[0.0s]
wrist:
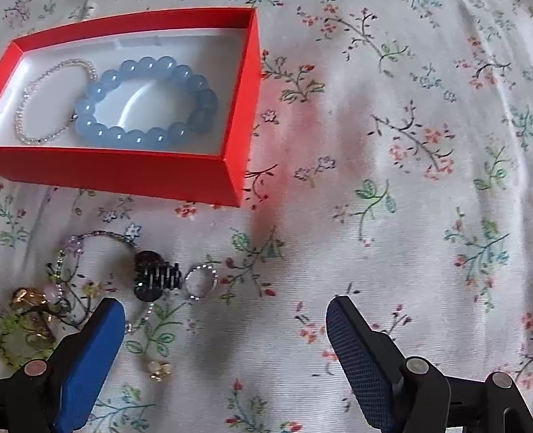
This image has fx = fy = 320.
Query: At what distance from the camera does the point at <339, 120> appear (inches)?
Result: ~7 in
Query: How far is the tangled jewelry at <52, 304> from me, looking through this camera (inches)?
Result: ~6 in
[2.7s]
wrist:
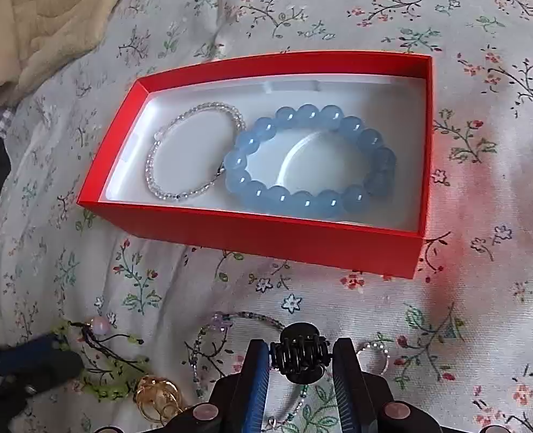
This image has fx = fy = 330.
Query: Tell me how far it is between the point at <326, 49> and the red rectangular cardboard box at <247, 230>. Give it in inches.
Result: ~6 in
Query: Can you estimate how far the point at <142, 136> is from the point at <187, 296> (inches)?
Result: ~4 in
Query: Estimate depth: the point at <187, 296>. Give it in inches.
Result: ~7 in
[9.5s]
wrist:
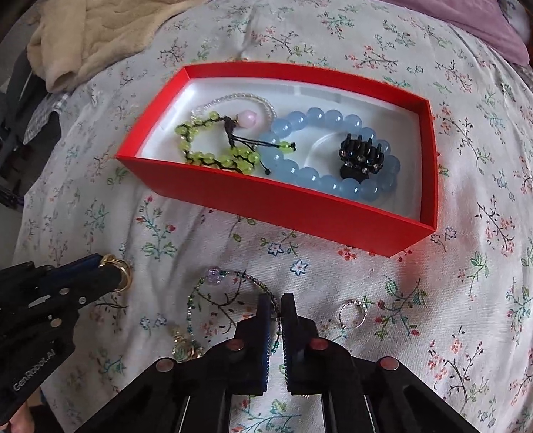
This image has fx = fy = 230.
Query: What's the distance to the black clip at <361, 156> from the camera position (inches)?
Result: ~4 in
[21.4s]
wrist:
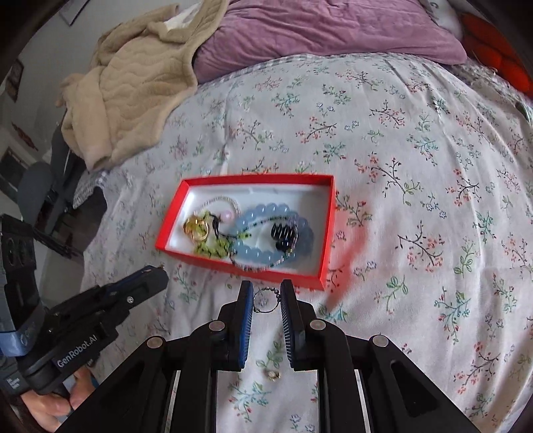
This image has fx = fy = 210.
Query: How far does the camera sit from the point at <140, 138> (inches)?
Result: ~16 in
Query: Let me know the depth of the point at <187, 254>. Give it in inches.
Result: ~7 in
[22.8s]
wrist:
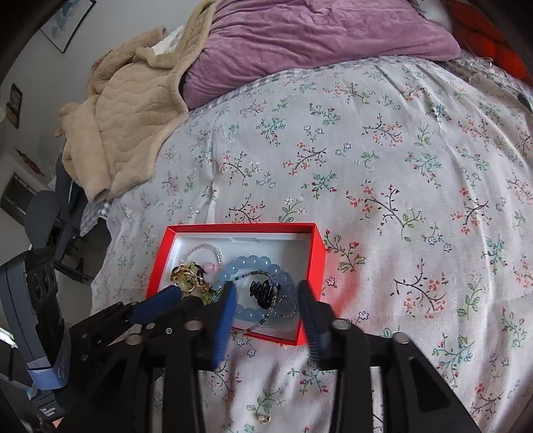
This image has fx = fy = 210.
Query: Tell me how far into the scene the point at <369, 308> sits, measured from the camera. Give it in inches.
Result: ~6 in
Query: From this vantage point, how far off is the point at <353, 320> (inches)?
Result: ~6 in
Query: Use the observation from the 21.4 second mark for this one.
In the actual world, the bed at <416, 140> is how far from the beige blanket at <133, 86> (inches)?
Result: ~30 in
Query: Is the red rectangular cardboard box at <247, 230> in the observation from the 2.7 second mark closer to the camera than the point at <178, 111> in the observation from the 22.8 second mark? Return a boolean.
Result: true
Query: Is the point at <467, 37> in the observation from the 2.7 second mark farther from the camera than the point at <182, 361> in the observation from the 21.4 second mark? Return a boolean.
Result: true
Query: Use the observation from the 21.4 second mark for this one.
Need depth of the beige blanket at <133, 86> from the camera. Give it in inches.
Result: ~17 in
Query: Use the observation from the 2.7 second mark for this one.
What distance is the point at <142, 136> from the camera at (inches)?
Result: ~8 in
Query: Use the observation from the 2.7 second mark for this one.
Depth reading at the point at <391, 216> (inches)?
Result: ~5 in
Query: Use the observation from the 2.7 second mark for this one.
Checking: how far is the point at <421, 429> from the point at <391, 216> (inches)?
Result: ~3 in
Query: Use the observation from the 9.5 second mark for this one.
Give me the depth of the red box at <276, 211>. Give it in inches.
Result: ~5 in
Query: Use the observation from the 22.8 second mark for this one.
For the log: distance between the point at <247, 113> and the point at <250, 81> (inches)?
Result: ~8 in
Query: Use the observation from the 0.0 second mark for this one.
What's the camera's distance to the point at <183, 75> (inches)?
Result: ~6 in
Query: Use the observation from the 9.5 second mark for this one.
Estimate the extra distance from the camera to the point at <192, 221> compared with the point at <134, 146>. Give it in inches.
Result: ~1 in
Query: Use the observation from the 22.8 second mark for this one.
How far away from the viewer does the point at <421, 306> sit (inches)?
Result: ~5 in
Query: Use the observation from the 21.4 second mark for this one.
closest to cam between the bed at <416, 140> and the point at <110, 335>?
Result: the point at <110, 335>
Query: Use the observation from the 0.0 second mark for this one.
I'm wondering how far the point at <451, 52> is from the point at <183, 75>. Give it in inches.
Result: ~8 in
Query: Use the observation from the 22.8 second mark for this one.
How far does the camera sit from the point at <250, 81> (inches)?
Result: ~16 in
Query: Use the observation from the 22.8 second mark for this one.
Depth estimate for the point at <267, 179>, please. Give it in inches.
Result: ~11 in
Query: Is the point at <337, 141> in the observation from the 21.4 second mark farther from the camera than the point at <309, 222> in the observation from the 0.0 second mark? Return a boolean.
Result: true
